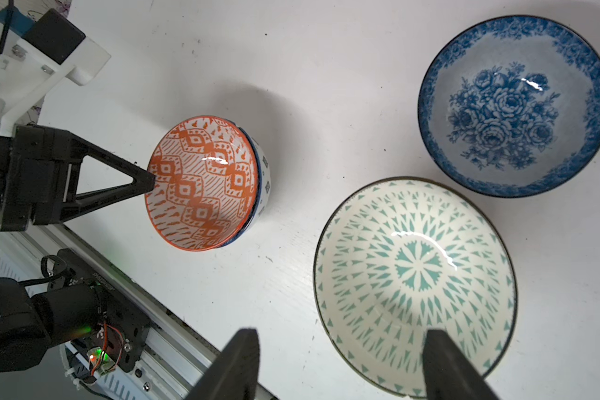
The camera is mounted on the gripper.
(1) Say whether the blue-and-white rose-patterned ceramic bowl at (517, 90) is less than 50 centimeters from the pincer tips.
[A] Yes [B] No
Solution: [A]
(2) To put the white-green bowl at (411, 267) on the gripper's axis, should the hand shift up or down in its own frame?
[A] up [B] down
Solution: [B]
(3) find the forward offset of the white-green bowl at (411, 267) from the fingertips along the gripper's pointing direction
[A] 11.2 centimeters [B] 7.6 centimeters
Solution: [A]
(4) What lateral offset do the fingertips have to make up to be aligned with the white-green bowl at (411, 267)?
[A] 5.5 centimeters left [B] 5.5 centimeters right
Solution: [B]
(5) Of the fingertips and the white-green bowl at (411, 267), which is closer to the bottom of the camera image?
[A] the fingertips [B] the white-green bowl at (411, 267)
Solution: [A]
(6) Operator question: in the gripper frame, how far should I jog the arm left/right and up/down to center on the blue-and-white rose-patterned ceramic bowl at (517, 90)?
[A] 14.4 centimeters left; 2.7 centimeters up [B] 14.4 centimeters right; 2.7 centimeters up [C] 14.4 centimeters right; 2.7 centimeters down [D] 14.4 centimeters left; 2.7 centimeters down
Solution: [B]
